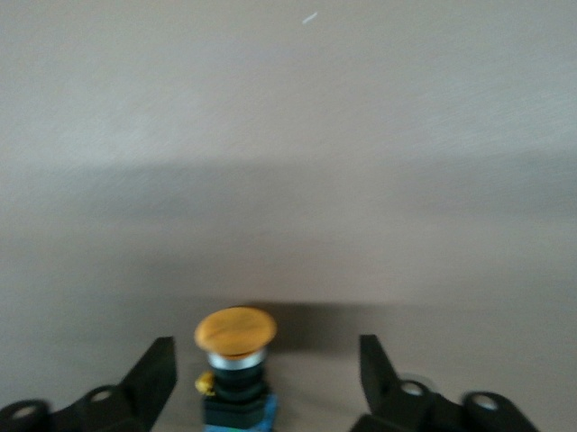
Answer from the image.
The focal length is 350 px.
Distance, please: fingertips to the button seen at (x=234, y=360). I need it in centimetres. Round it.
approx 2 cm
